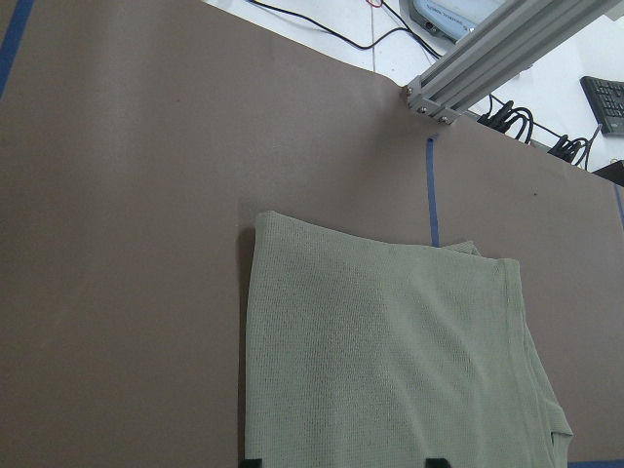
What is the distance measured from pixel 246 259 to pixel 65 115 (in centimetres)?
16.6

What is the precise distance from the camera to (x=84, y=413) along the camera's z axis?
27.1 cm

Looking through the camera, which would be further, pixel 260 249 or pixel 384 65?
pixel 384 65

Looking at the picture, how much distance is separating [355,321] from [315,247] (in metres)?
0.072

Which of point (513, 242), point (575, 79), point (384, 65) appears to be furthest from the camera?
point (575, 79)

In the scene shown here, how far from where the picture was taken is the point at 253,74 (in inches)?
16.55

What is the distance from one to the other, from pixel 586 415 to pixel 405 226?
0.297 metres

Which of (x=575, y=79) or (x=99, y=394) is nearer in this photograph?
(x=99, y=394)

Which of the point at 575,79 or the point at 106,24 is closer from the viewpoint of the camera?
the point at 106,24

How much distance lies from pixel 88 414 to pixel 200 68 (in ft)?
0.929

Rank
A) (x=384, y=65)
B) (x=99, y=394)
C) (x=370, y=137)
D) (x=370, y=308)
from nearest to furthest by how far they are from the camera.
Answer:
(x=99, y=394) → (x=370, y=308) → (x=370, y=137) → (x=384, y=65)

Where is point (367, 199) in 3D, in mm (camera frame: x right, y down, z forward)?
(53, -36, 442)

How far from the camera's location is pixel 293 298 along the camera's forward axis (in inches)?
14.36

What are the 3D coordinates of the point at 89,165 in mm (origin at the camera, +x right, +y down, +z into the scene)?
(-158, -50, 320)

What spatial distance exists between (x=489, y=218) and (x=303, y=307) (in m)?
0.280

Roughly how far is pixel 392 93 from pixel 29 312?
16.16 inches

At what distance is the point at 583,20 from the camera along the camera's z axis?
393mm

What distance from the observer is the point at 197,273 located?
13.12 inches

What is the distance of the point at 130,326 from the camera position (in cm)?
29.8

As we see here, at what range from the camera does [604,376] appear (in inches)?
21.21

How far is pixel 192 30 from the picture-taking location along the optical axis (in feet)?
1.320

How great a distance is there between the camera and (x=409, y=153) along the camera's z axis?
1.624 feet

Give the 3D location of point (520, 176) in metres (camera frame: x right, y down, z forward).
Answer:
(0.271, -0.078, 0.591)
